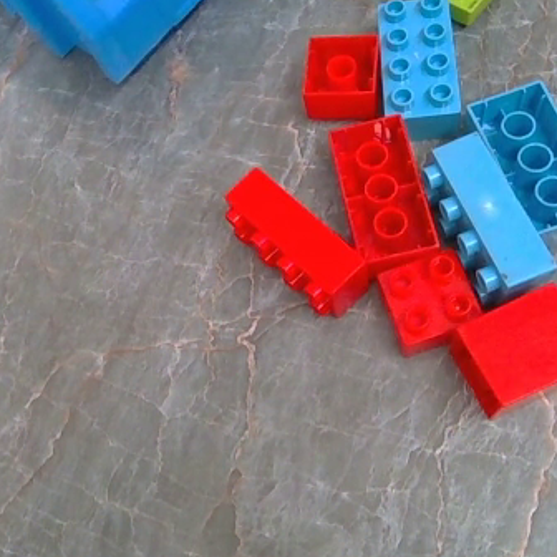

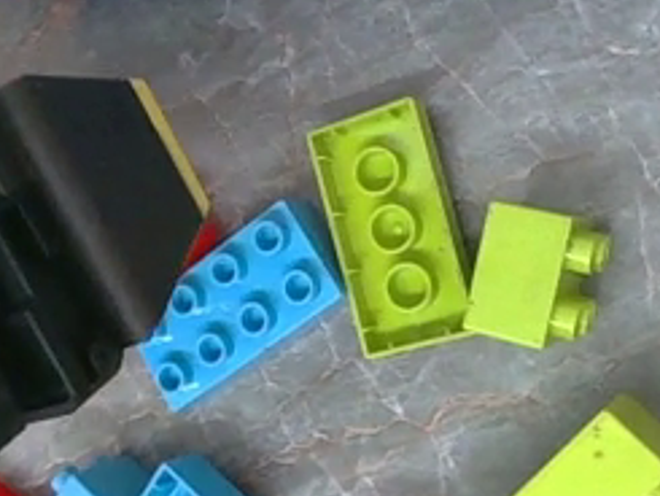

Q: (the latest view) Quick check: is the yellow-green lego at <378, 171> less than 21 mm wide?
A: no
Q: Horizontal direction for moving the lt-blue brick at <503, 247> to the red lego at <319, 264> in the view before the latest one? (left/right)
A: left
